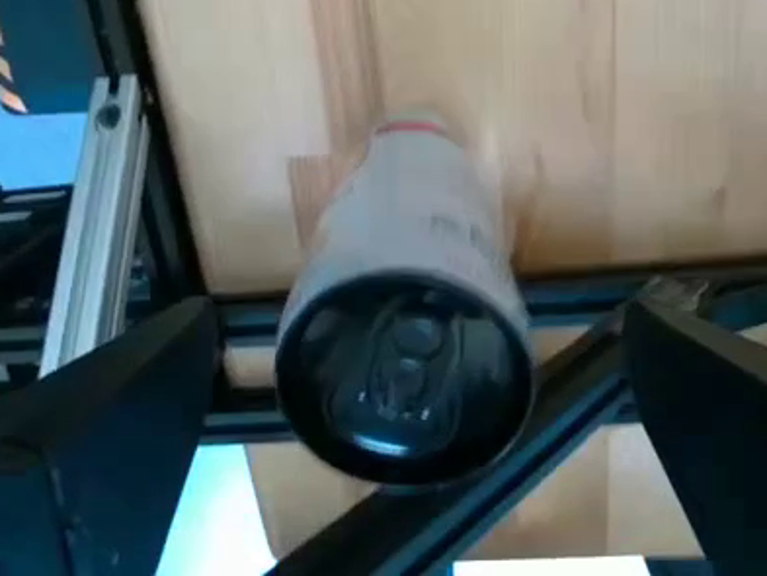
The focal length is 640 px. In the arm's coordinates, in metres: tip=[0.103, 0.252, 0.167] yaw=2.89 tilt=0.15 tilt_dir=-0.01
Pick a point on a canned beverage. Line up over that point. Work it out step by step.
Canned beverage: pixel (404, 364)
Where the gripper would land: (434, 280)
Offset right in the image ≈ -0.005 m
Offset up in the image ≈ -0.018 m
Image right, in the arm's axes = (cos(yaw), sin(yaw)) = (cos(2.89), sin(2.89)) = (-0.969, 0.249)
Image up, in the arm's axes = (-sin(yaw), cos(yaw)) = (-0.249, -0.969)
Move = offset right × image right + offset up × image up = -0.005 × (-0.969, 0.249) + (-0.018) × (-0.249, -0.969) = (0.009, 0.016) m
New position = tip + move = (0.103, 0.252) + (0.009, 0.016) = (0.112, 0.268) m
Distance to move = √(0.009² + 0.016²) = 0.018 m
Lined up before moving (within 0.02 m)? 0.018 < 0.02, so yes
